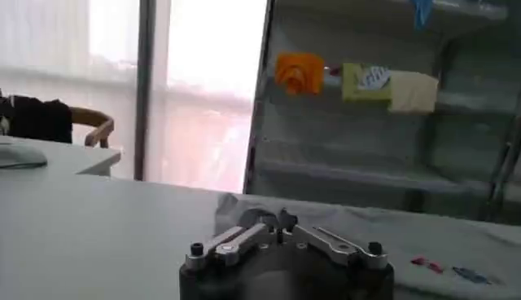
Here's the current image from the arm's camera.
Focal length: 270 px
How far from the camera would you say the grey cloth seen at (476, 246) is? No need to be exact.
Depth: 46 centimetres.
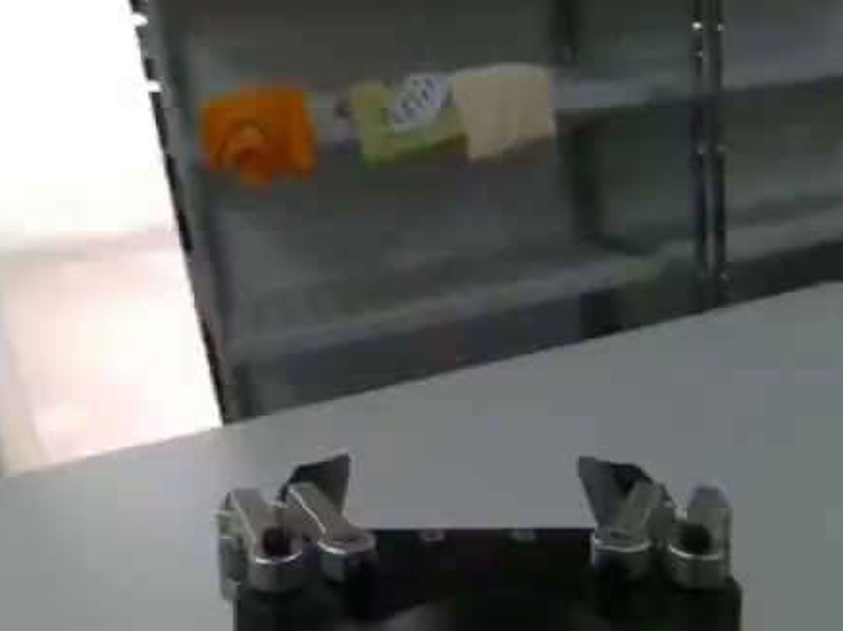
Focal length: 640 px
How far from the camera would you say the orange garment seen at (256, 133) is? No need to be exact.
Depth: 104 centimetres.
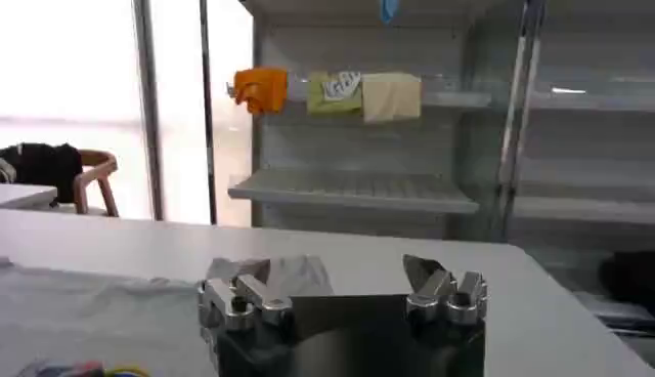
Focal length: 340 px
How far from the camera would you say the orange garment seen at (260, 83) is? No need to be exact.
Depth: 112 centimetres.
